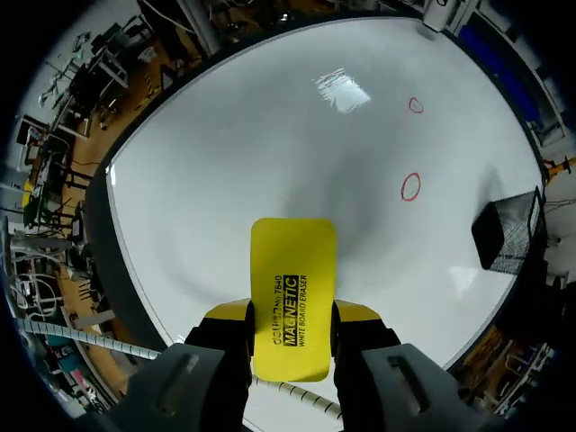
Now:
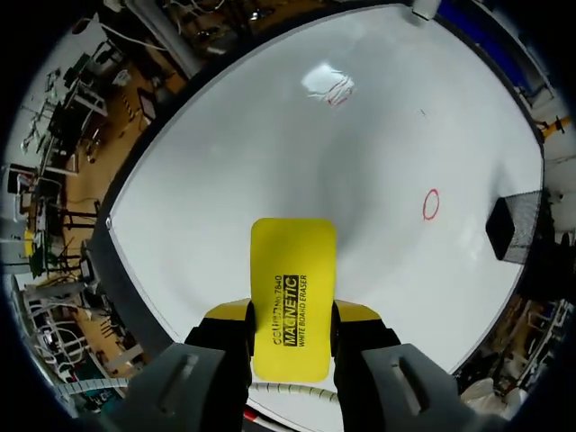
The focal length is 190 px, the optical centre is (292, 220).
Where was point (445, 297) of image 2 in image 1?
[421, 292]
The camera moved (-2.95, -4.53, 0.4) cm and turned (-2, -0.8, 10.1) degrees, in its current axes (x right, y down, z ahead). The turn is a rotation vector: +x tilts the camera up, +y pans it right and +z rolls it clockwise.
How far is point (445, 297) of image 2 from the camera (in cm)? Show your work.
In image 1: (421, 292)
Lens distortion: too large to triangulate
Depth by eye ≈ 15.7 cm
